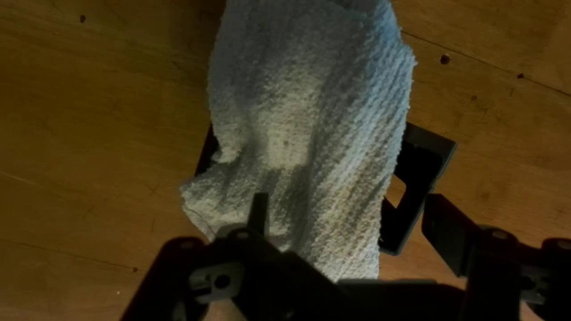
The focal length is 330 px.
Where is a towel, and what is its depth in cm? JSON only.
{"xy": [312, 58], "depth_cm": 15.0}
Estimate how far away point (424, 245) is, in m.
0.358
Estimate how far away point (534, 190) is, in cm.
34.4
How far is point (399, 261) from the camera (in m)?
0.361
